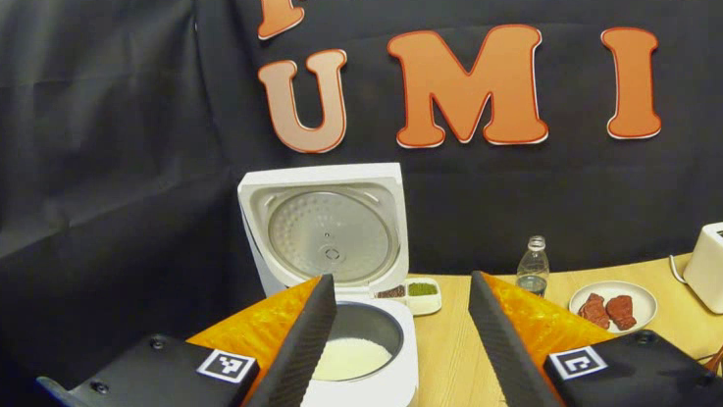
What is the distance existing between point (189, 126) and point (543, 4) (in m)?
1.14

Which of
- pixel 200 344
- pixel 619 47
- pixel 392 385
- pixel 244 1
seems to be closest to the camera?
pixel 200 344

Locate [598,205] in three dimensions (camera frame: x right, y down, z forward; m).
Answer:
(0.559, 0.030, 0.595)

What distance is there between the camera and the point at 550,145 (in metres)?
0.60

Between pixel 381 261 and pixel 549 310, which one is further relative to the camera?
pixel 381 261

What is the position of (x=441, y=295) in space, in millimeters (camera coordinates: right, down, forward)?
(186, 260, 717)

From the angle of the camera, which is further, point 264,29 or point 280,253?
point 264,29

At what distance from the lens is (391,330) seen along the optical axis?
45.5 centimetres

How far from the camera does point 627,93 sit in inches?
18.56

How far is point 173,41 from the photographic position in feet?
2.77

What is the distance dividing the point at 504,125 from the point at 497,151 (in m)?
0.07

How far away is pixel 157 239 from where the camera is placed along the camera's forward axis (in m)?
0.80

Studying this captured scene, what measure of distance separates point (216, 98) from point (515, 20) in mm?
1036

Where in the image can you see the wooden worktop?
[453, 395]

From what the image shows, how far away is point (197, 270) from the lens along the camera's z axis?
0.95 meters

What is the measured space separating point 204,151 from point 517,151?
998 millimetres

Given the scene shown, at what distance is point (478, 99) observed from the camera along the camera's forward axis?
0.63m

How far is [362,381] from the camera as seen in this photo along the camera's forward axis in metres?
0.32
